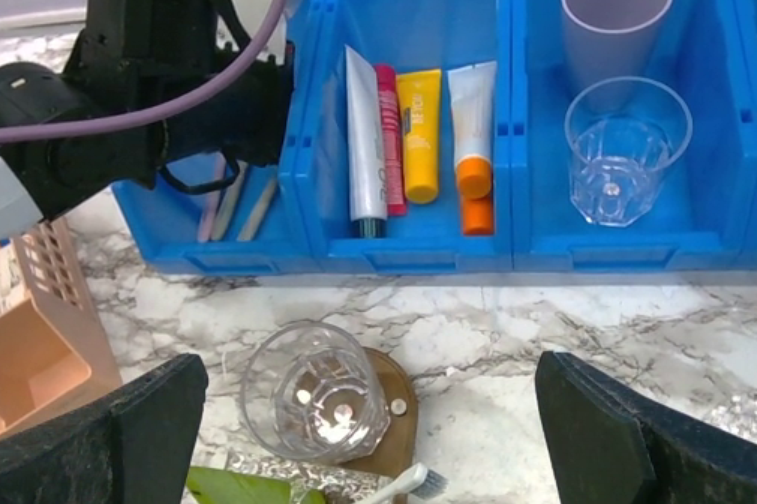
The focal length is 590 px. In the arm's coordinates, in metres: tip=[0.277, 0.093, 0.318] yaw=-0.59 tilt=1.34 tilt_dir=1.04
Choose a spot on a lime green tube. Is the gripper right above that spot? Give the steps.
Lime green tube: pixel (242, 501)
Going straight down, the gripper lands at: (476, 498)
Offset right in the picture: about -0.107 m
Offset up in the picture: about -0.014 m
Picture right, in the arm's axes = (cos(yaw), sin(yaw)) = (cos(-0.59), sin(-0.59)) = (0.831, -0.556)
Picture up, in the arm's axes = (-sin(yaw), cos(yaw)) = (0.556, 0.831)
Move = offset right * picture right + offset up * picture up = -0.107 * (0.831, -0.556) + (-0.014) * (0.556, 0.831) = (-0.097, 0.048) m
New position = tip + move = (0.277, 0.093) + (-0.097, 0.048) = (0.180, 0.141) m
Distance to move = sqrt((-0.097)^2 + 0.048^2) = 0.108 m
Lined up (within 0.02 m)? 0.108 >= 0.02, so no
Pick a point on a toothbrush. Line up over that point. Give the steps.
Toothbrush: pixel (418, 482)
Going straight down, the gripper lands at: (476, 498)
Offset right in the picture: about -0.011 m
Offset up in the picture: about -0.011 m (measured in the arm's xy plane; from this camera angle, the point appears above the landing spot)
Picture right, in the arm's axes = (cos(yaw), sin(yaw)) = (cos(-0.59), sin(-0.59)) = (0.831, -0.556)
Picture up, in the arm's axes = (-sin(yaw), cos(yaw)) = (0.556, 0.831)
Move = offset right * picture right + offset up * picture up = -0.011 * (0.831, -0.556) + (-0.011) * (0.556, 0.831) = (-0.015, -0.003) m
New position = tip + move = (0.277, 0.093) + (-0.015, -0.003) = (0.262, 0.090) m
Distance to move = sqrt((-0.015)^2 + (-0.003)^2) = 0.015 m
Lined up already (within 0.02 m)? 0.015 < 0.02, so yes
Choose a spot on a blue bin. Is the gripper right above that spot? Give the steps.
Blue bin: pixel (699, 186)
Going straight down, the gripper lands at: (476, 498)
Offset right in the picture: about 0.186 m
Offset up in the picture: about 0.213 m
Picture right, in the arm's axes = (cos(yaw), sin(yaw)) = (cos(-0.59), sin(-0.59)) = (0.831, -0.556)
Picture up, in the arm's axes = (-sin(yaw), cos(yaw)) = (0.556, 0.831)
Move = offset right * picture right + offset up * picture up = 0.186 * (0.831, -0.556) + 0.213 * (0.556, 0.831) = (0.273, 0.074) m
New position = tip + move = (0.277, 0.093) + (0.273, 0.074) = (0.550, 0.167) m
Distance to move = sqrt(0.273^2 + 0.074^2) = 0.283 m
Lined up (within 0.02 m)? 0.283 >= 0.02, so no
